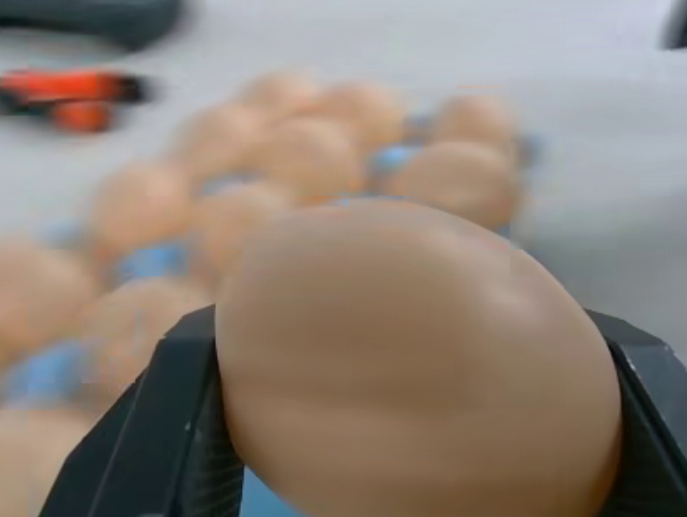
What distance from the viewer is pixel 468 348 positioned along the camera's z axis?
6.7 cm

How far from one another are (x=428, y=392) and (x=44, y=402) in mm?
134

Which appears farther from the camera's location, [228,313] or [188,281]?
[188,281]

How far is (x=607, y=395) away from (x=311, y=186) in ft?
0.57

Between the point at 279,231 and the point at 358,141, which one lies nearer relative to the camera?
the point at 279,231

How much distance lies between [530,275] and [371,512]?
0.03 metres

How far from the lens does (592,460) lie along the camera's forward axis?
0.07 metres

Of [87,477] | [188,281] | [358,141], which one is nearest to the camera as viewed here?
[87,477]

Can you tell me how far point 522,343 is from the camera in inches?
2.69

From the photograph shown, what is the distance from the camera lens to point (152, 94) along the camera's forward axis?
435 mm

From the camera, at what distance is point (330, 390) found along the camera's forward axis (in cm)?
7.0

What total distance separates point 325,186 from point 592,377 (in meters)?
0.17

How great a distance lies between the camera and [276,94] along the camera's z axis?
290 millimetres

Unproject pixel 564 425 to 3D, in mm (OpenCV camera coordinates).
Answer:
(22, 17, 66)

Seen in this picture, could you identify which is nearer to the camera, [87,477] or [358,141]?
[87,477]

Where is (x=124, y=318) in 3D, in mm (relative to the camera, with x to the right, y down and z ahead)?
(-59, 16, 179)

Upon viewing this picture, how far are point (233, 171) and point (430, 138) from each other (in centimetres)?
8.7

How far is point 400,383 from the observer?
0.07 m

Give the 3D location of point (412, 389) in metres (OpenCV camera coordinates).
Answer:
(0.007, 0.013, 0.067)

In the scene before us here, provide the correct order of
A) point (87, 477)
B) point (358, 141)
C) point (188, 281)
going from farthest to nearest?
point (358, 141) → point (188, 281) → point (87, 477)

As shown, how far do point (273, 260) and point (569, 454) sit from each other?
3.8cm

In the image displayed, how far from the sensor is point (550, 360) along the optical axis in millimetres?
69

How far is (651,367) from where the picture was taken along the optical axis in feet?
0.24
